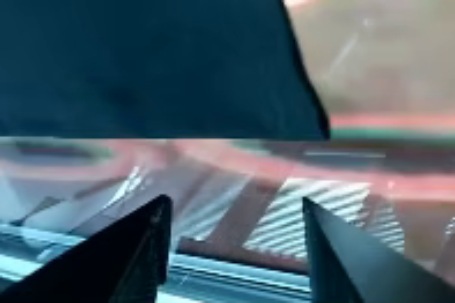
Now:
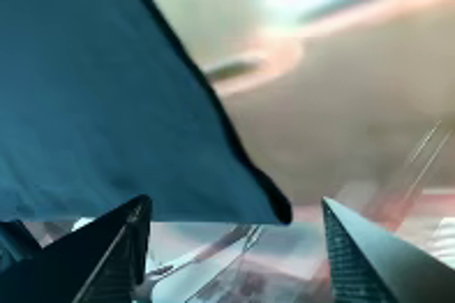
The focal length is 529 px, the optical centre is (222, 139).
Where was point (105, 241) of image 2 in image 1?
on the gripper
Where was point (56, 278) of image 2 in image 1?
on the gripper
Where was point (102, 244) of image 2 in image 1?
on the gripper
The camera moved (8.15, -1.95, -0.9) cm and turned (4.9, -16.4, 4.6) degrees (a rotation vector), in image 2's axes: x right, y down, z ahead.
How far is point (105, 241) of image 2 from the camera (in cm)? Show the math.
Same point in image 1: it moves with the camera, so can't triangulate
Depth ≈ 8.7 cm
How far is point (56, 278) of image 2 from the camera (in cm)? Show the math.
Same point in image 1: it moves with the camera, so can't triangulate
Depth ≈ 7.4 cm
